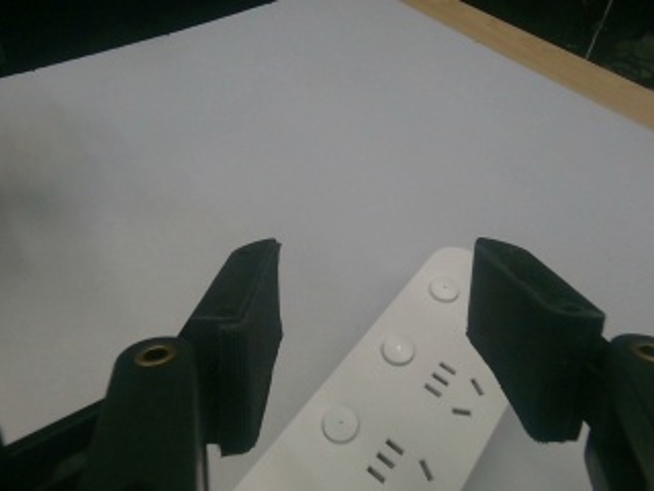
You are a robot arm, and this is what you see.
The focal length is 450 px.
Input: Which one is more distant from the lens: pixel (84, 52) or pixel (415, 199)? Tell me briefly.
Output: Of pixel (84, 52) and pixel (415, 199), the one with the larger depth is pixel (84, 52).
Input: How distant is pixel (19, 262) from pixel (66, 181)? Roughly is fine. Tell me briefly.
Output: The distance of pixel (66, 181) from pixel (19, 262) is about 7 centimetres.
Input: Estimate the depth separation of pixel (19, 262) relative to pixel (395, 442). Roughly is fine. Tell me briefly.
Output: The difference in camera distance, pixel (19, 262) minus pixel (395, 442), is 9 centimetres.
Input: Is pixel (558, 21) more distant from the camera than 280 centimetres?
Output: no
